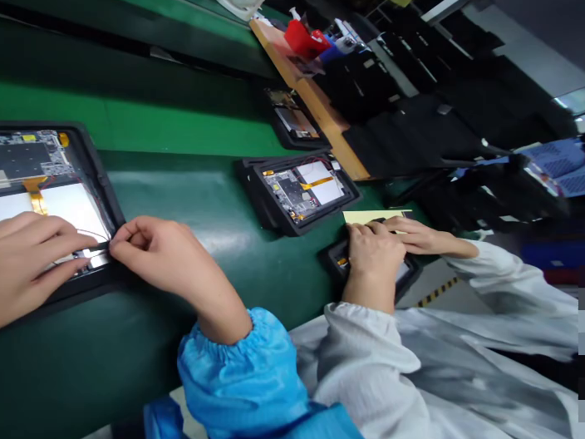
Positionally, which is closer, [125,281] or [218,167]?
[125,281]

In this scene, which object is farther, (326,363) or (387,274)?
(387,274)

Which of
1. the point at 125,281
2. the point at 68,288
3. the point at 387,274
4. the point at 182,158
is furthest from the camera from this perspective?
the point at 387,274

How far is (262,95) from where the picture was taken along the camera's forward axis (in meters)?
0.580

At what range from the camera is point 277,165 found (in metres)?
0.440

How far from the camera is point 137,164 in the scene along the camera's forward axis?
29.2 centimetres

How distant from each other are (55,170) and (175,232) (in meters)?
0.156

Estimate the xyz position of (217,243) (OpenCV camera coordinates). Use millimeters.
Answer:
(-98, 45, 351)

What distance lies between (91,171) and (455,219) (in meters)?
0.908

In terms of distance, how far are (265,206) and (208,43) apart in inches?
30.29

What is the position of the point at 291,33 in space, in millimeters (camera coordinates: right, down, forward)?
(17, -775, 748)

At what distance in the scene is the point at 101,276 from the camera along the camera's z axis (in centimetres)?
22.4

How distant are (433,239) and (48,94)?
2.378 feet

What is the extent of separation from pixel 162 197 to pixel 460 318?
65.5 cm

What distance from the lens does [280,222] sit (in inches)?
16.29

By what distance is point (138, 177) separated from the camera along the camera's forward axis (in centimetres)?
28.7

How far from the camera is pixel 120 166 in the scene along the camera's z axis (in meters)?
0.274

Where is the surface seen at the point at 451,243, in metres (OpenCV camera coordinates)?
(0.300, 0.053, 0.664)

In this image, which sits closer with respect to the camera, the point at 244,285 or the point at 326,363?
the point at 244,285

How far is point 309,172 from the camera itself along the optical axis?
0.493 m

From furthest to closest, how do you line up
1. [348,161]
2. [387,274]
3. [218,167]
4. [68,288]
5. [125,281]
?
[348,161], [387,274], [218,167], [125,281], [68,288]

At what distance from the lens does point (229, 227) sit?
375mm

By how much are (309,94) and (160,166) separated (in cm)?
53.2
